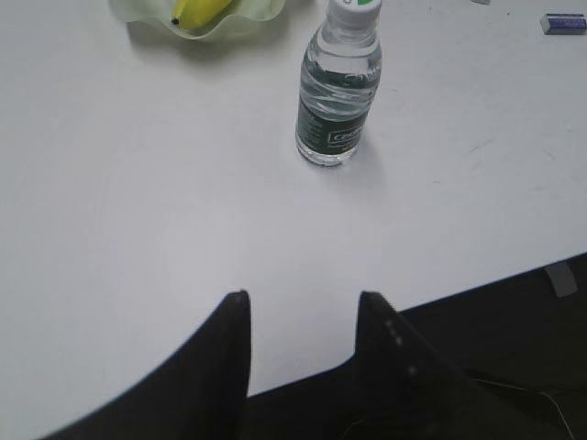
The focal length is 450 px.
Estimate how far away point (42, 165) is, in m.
0.404
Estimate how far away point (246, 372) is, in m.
0.110
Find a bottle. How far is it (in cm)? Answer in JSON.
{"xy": [339, 87], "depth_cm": 31.3}
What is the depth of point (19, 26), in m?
0.466
